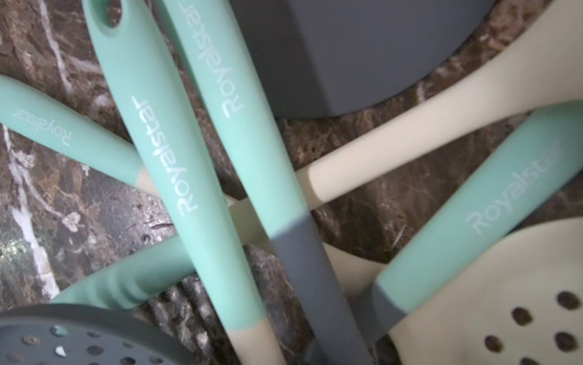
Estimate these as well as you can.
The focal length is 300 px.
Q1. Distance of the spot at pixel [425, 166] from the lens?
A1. 12.1 cm

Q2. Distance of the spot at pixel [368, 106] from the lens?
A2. 11.9 cm

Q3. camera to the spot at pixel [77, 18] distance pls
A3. 13.6 cm

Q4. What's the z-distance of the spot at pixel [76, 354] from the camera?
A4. 8.9 cm

